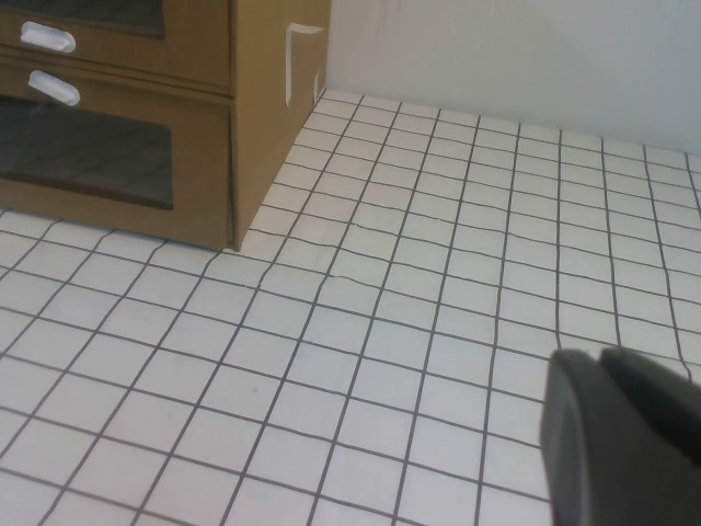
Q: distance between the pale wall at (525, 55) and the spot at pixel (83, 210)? 19.8 in.
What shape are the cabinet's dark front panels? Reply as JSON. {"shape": "rectangular"}
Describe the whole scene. A white surface with a grid of dark lines stretches back to a pale wall. A brown cabinet with dark panels and whitish handles stands at the upper left. A blurry dark gripper shows at the lower right.
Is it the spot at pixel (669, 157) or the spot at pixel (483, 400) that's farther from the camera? The spot at pixel (669, 157).
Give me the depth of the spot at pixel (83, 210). 22.3 in.
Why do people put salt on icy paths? Salt lowers the freezing point of water, which helps the ice melt.
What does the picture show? It shows a brown cabinet on a white, grid-lined surface in front of a pale wall, with part of a dark gripper in view.
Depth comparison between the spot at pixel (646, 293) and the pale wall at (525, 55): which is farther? The pale wall at (525, 55).
